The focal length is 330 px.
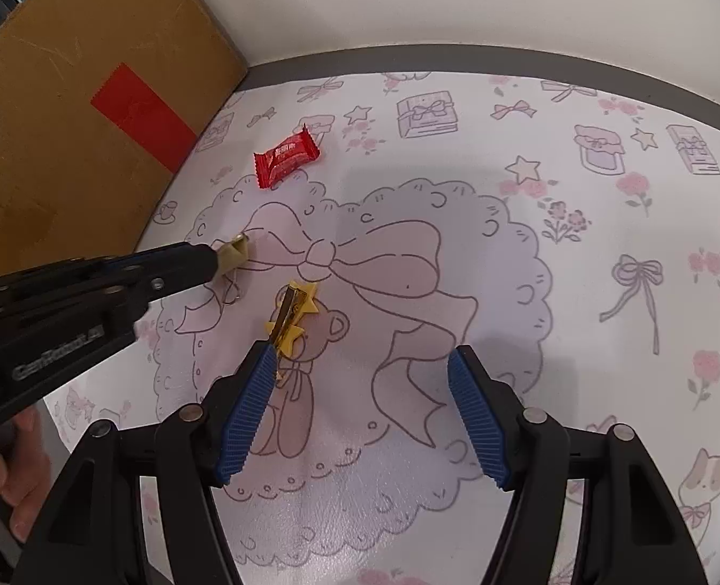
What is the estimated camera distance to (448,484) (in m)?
0.114

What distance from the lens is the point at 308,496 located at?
0.130 metres

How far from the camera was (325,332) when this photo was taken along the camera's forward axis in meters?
0.155

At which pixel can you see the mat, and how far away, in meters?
(573, 247), 0.128 meters

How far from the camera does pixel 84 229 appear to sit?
0.184 meters

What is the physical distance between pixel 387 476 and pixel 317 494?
0.035m

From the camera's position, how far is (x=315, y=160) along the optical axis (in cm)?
19.6

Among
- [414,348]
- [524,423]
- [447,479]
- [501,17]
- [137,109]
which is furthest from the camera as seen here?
[137,109]

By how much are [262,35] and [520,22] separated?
242 mm

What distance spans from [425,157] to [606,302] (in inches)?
4.78

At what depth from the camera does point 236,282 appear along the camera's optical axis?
183 mm

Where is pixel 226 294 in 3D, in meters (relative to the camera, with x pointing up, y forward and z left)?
(-0.002, 0.183, 0.078)

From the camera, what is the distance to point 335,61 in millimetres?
236

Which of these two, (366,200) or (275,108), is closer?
(366,200)

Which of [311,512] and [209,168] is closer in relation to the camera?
[311,512]

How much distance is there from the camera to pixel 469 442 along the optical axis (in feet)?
0.387

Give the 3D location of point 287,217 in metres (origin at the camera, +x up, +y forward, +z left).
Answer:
(0.044, 0.187, 0.042)

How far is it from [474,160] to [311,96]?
147 mm

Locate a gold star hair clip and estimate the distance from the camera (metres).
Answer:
[289,317], 0.158 metres
